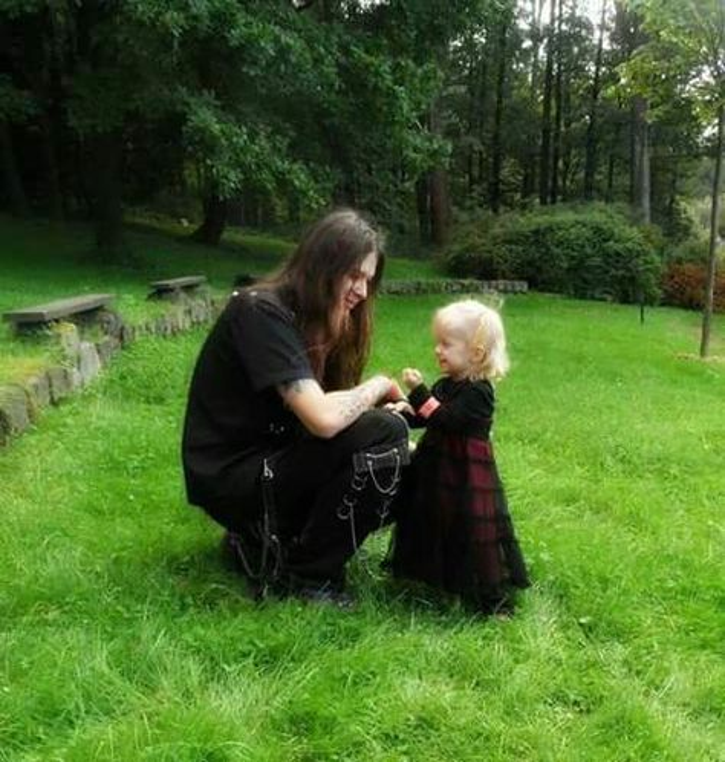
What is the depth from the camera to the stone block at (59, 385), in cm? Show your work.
Edge pixels: (57, 366), (63, 401)
True span across the view ~ 19.7 cm
Span in the image = sqrt((63 - 57)**2 + (401 - 366)**2) = 36 px
Focal length ~ 920 px
Distance = focal length * true span / span in the image = 920 * 19.7 / 36 = 503.4 cm
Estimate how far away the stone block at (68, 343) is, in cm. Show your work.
Edge pixels: (61, 322), (75, 361)
True span across the view ~ 25.8 cm
Span in the image = sqrt((75 - 61)**2 + (361 - 322)**2) = 41 px
Distance = focal length * true span / span in the image = 920 * 25.8 / 41 = 578.9 cm
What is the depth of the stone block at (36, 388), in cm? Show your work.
Edge pixels: (40, 373), (40, 408)
True span across the view ~ 18.5 cm
Span in the image = 408 - 373 = 35 px
Distance = focal length * true span / span in the image = 920 * 18.5 / 35 = 486.3 cm
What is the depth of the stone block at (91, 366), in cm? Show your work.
Edge pixels: (83, 342), (93, 381)
True span across the view ~ 25.1 cm
Span in the image = sqrt((93 - 83)**2 + (381 - 342)**2) = 40 px
Distance = focal length * true span / span in the image = 920 * 25.1 / 40 = 577.3 cm
